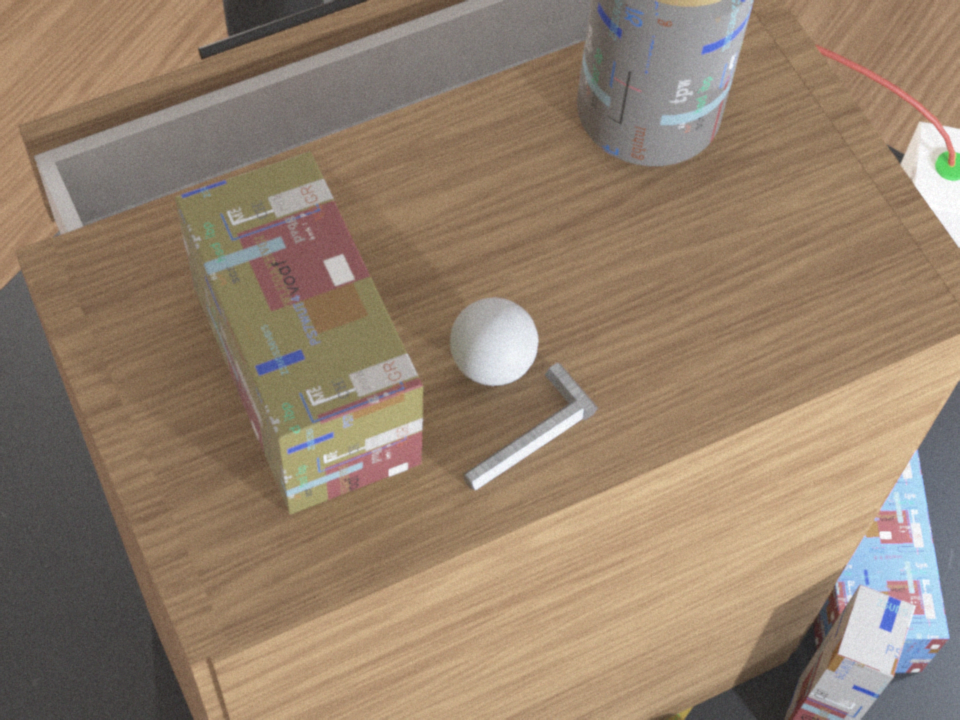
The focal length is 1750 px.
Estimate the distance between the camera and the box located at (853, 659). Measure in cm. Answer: The camera is 107.3 cm from the box located at (853, 659).
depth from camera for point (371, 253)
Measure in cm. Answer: Close to 83.7 cm.
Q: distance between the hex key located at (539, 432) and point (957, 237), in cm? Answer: It comes to 72.7 cm.
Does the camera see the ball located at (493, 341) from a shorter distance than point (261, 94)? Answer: Yes
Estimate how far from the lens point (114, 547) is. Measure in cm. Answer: 130.0 cm or so.
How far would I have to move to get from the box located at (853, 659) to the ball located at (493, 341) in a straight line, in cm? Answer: 42.0 cm or so.
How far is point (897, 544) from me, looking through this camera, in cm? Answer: The camera is 124.2 cm from point (897, 544).
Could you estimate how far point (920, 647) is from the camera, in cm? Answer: About 122.7 cm from the camera.
